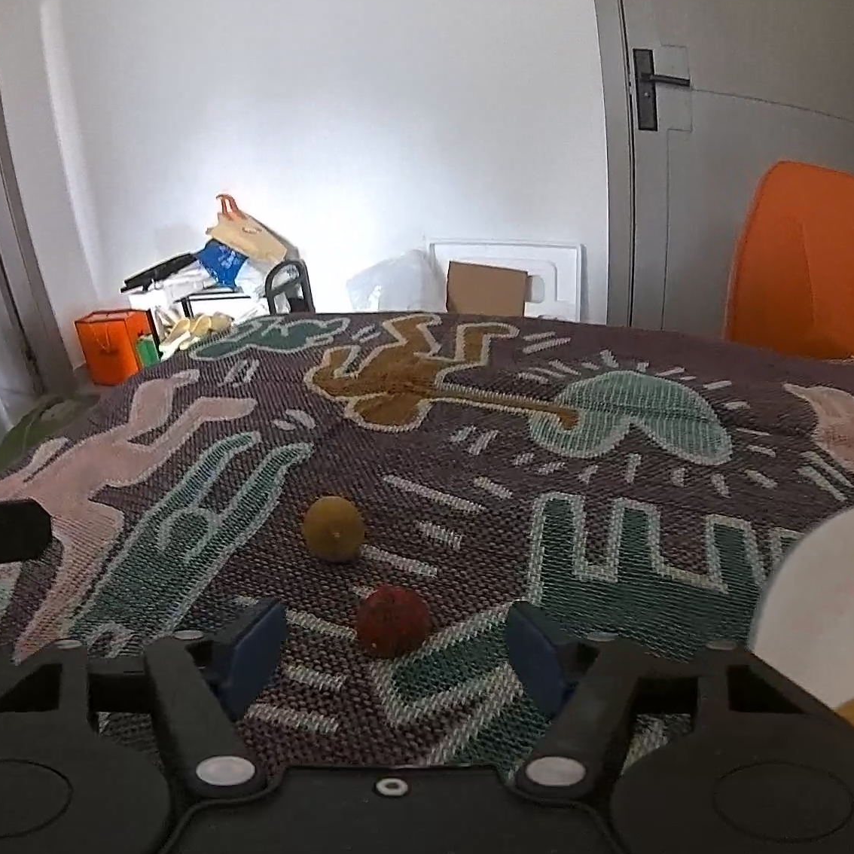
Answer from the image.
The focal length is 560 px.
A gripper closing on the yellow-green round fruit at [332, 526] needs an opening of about 2.6 cm.
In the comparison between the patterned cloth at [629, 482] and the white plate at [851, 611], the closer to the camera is the white plate.
